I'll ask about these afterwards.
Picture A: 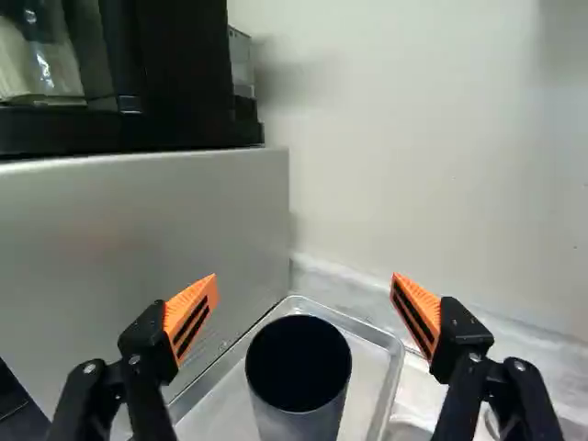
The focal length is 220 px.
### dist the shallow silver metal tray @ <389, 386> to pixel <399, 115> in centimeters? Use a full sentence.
Between the shallow silver metal tray @ <389, 386> and pixel <399, 115>, the distance is 39.1cm.

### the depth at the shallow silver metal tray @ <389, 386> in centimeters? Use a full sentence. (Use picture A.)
The distance from the camera to the shallow silver metal tray @ <389, 386> is 30.8cm.

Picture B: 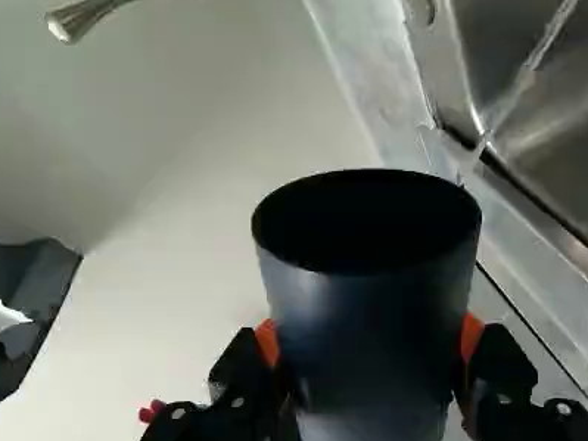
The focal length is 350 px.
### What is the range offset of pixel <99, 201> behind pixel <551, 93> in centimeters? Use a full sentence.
Pixel <99, 201> is farther from the camera than pixel <551, 93> by 19.9cm.

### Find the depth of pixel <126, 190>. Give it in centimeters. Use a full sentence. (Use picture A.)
The range from the camera to pixel <126, 190> is 18.4cm.

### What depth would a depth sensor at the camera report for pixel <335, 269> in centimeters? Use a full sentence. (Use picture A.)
Pixel <335, 269> sits 45.0cm from the camera.

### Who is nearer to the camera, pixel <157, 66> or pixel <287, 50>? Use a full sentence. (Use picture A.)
Of pixel <157, 66> and pixel <287, 50>, the one in front from the camera's view is pixel <157, 66>.

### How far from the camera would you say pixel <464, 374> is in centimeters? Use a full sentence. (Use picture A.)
Along the camera's viewing axis, pixel <464, 374> is 9.6cm out.

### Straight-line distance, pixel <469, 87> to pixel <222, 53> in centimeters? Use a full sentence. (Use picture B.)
The distance from pixel <469, 87> to pixel <222, 53> is 27.6cm.

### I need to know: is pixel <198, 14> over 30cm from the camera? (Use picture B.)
Yes.

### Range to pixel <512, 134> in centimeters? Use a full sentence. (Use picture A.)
Seen from the camera, pixel <512, 134> lies at a depth of 26.5cm.

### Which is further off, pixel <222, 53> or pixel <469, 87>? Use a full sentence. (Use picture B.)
Of pixel <222, 53> and pixel <469, 87>, the one with the larger depth is pixel <222, 53>.

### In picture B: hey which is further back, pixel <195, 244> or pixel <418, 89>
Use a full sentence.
Between pixel <418, 89> and pixel <195, 244>, the one that lies farther from the camera is pixel <195, 244>.

